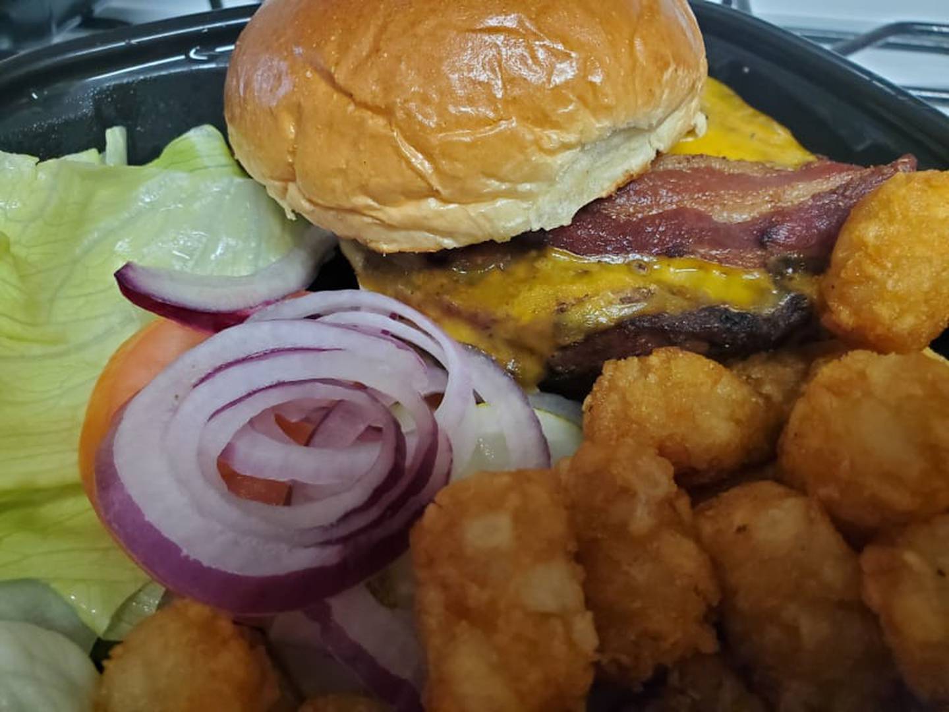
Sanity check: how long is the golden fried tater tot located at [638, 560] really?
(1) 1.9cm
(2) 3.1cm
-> (2) 3.1cm
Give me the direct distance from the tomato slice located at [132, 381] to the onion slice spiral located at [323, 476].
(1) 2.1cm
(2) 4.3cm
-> (2) 4.3cm
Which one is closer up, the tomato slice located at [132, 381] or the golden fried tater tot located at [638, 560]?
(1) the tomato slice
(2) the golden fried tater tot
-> (2) the golden fried tater tot
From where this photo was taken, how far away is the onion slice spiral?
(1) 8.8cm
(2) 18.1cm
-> (2) 18.1cm
